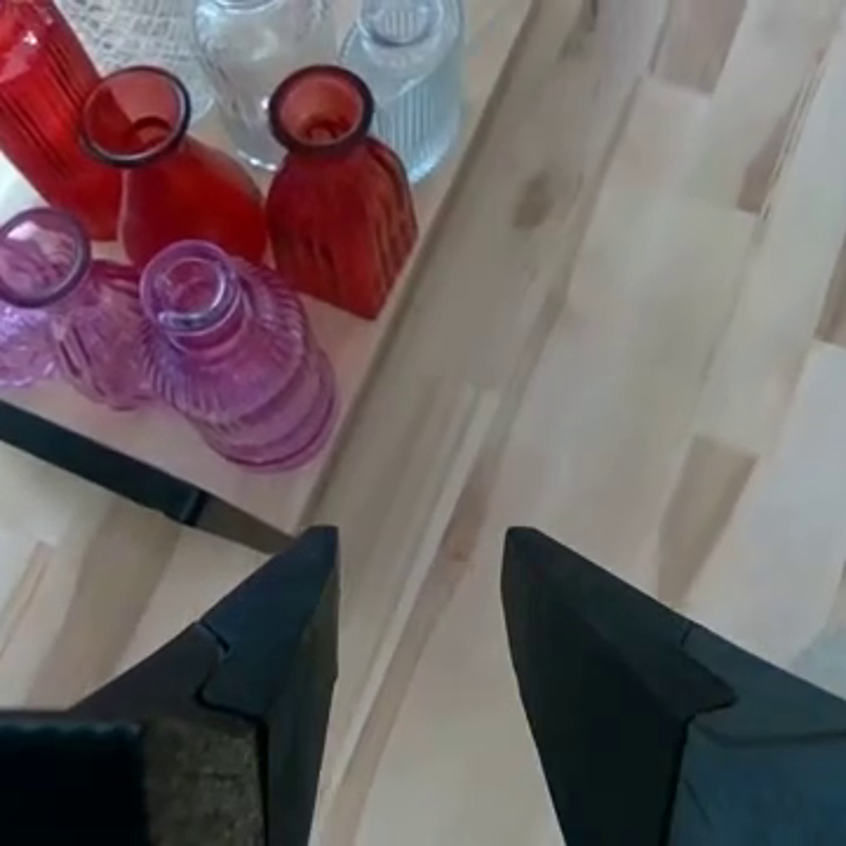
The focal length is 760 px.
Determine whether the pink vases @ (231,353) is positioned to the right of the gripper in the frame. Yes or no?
No.
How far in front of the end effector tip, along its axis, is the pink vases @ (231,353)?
0.144 metres.
